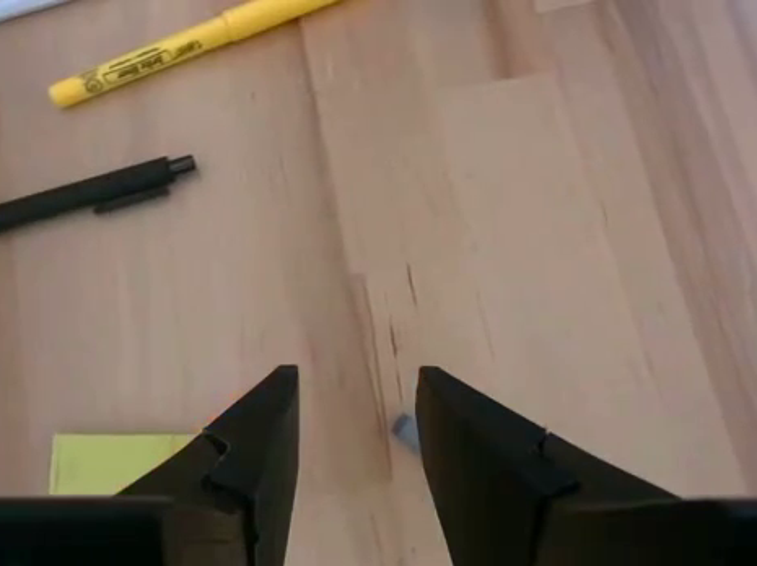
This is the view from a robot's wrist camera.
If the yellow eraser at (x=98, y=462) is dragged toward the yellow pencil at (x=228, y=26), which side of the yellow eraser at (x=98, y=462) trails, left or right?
left
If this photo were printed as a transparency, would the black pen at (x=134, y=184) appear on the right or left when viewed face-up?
left
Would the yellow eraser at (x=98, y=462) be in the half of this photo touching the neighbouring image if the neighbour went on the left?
yes
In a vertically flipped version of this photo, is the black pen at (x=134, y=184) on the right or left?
left
